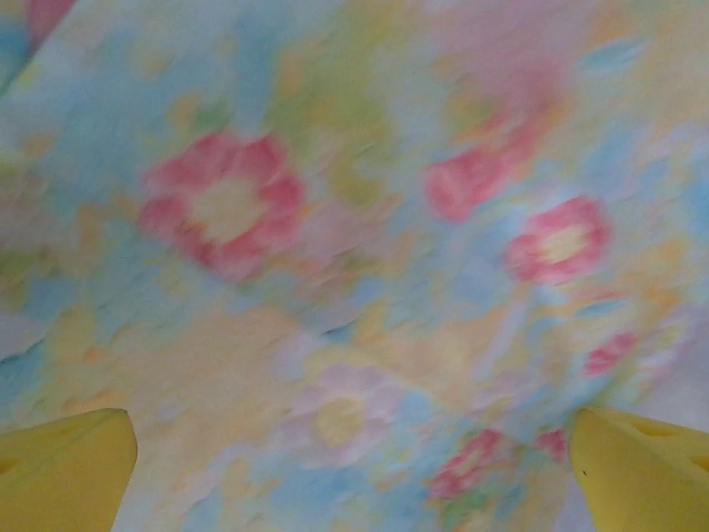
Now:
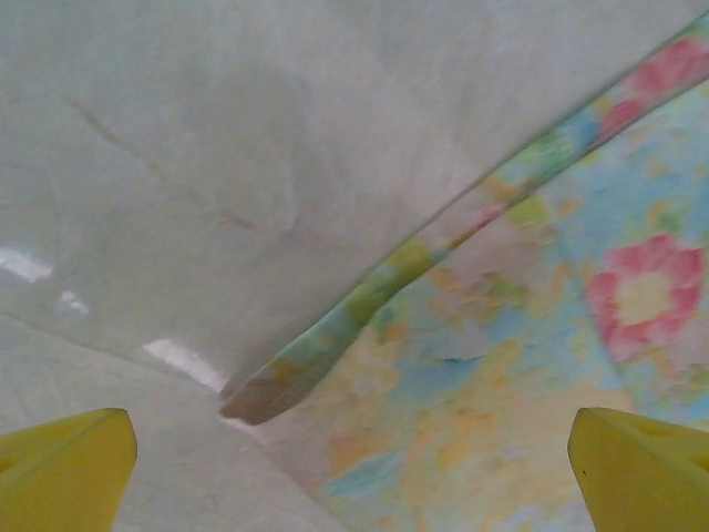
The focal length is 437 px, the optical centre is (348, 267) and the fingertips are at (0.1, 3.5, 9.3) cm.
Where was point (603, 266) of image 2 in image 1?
[147, 193]
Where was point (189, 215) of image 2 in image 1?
out of view
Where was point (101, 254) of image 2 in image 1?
out of view
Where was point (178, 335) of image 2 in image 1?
out of view
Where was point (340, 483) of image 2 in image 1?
out of view
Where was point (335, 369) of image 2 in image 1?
out of view
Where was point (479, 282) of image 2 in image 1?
out of view
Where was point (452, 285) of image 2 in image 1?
out of view
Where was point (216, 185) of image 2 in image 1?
out of view
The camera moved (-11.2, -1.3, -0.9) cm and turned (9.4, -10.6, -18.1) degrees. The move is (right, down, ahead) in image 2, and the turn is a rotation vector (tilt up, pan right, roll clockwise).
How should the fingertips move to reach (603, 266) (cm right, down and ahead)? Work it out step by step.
Match in image 1: (147, 193)
Lens distortion: small
With the camera's turn undone = (147, 193) rotated by (-9.4, 10.6, 18.1) degrees = (259, 225)
Parallax in x = 259 - 603 = -344 px
Pixels from centre = 259 - 348 = -89 px
Depth = (focal length * move right - pixels from centre * move ahead) / parallax = (437 * (-11.2) - (-89) * (-0.9)) / (-344) = (-4894.4 - 80.1) / (-344) = -4974.5 / (-344) = 14.5 cm
Right of the camera = (x - centre x) * depth / focal length = (603 - 348) * 14.5 / 437 = 8.5 cm
Down from the camera = (y - centre y) * depth / focal length = (266 - 267) * 14.5 / 437 = 0.0 cm
From the fingertips = (right, down, depth) - fingertips = (8.5, 0.0, 14.5) - (0.1, 3.5, 9.3) = (8.4, -3.5, 5.2) cm
Between the fingers? no
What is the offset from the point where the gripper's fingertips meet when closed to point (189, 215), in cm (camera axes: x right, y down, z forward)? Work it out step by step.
Match in image 1: out of view, so can't triangulate
Depth ~ 11.1 cm
Right of the camera = (x - centre x) * depth / focal length = (189 - 348) * 11.1 / 437 = -4.0 cm
Down from the camera = (y - centre y) * depth / focal length = (215 - 267) * 11.1 / 437 = -1.3 cm
From the fingertips = (right, down, depth) - fingertips = (-4.0, -1.3, 11.1) - (0.1, 3.5, 9.3) = (-4.1, -4.8, 1.8) cm
Between the fingers? no
